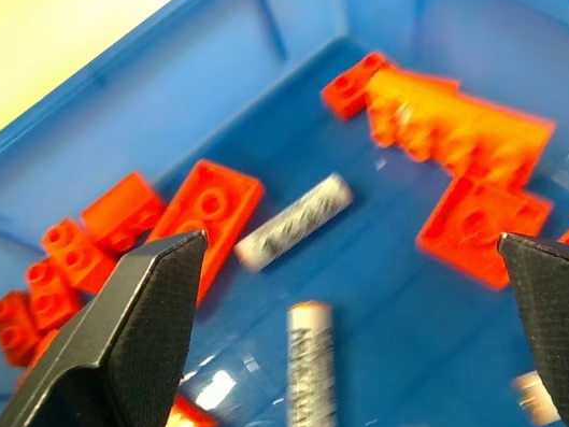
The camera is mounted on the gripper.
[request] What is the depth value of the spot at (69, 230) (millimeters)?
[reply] Depth: 179mm.
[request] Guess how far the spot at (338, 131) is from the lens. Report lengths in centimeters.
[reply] 18.8cm.
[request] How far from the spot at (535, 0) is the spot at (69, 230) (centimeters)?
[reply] Roughly 18.6cm in a straight line.
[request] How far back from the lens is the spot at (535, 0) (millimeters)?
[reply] Somewhere near 119mm.
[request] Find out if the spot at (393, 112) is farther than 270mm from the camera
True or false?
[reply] False.
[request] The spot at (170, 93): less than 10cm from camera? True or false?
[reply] False.
